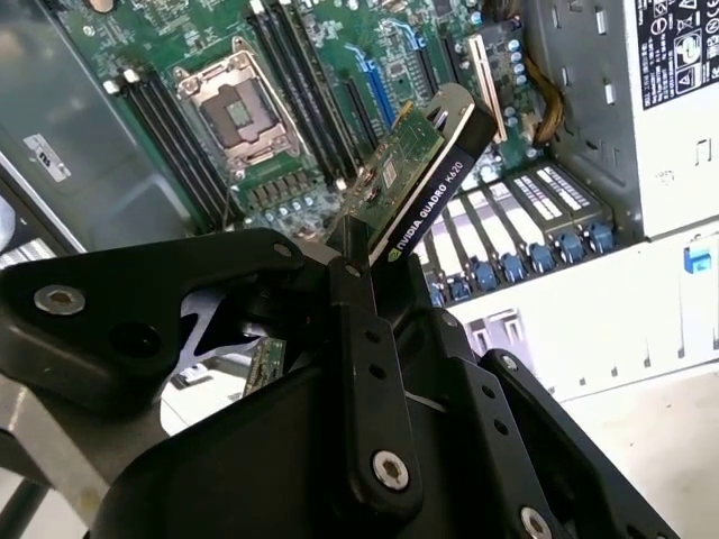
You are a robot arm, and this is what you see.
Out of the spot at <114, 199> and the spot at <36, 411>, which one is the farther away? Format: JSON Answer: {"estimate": "spot at <114, 199>"}
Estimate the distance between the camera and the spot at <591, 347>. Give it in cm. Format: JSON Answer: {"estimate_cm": 53.9}
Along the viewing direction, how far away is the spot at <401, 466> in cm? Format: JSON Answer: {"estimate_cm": 6.5}
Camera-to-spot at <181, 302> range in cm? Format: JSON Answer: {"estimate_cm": 7.8}
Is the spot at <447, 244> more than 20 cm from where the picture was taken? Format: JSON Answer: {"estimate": true}
